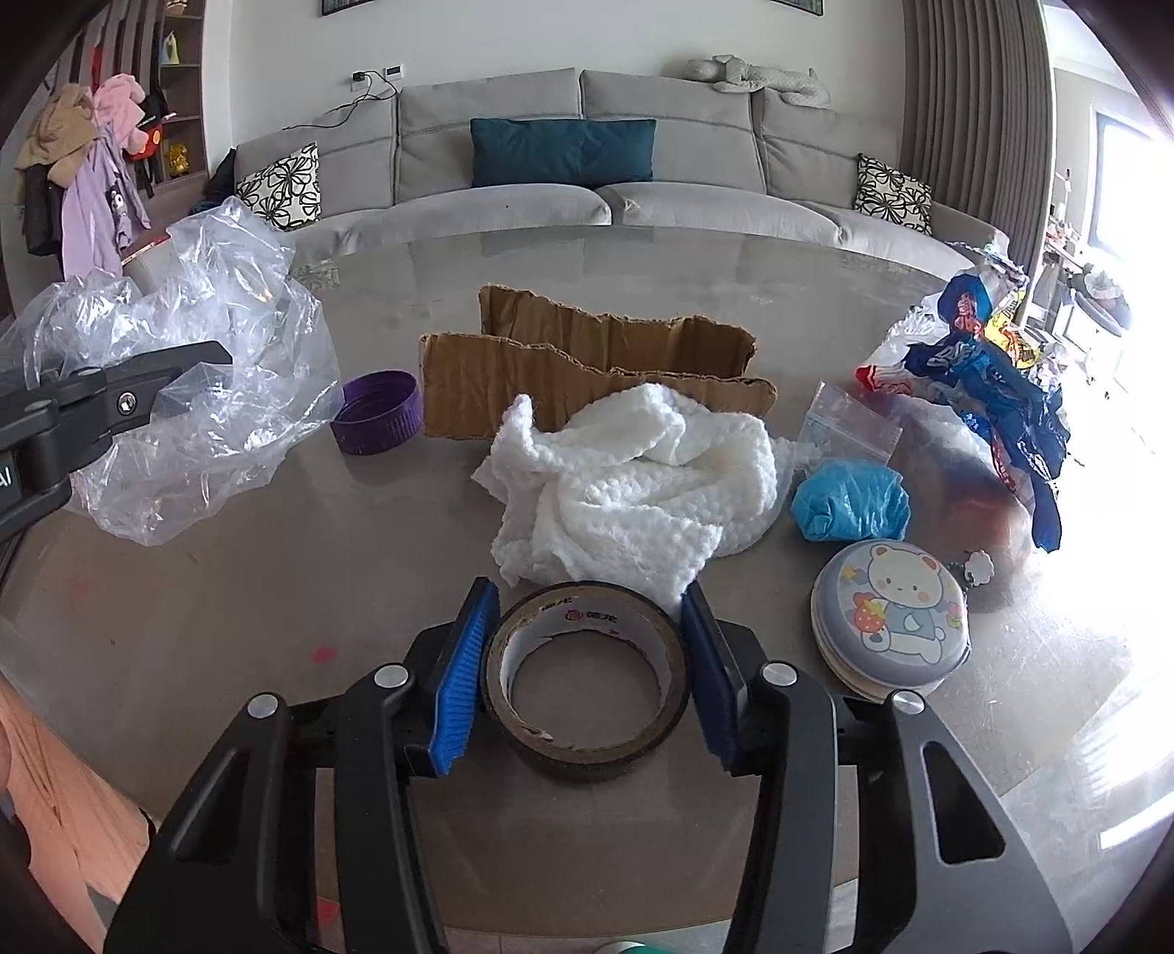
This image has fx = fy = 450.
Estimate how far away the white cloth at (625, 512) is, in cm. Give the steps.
Real size ≈ 5.3 cm
Opposite edges: (613, 582), (648, 384)
Size in pixels = sqrt((648 - 613)^2 + (582 - 384)^2) = 201 px
Depth = focal length * real size / size in pixels = 450 * 5.3 / 201 = 11.9 cm
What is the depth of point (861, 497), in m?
0.131
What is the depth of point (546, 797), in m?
0.087
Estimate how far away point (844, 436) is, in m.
0.157
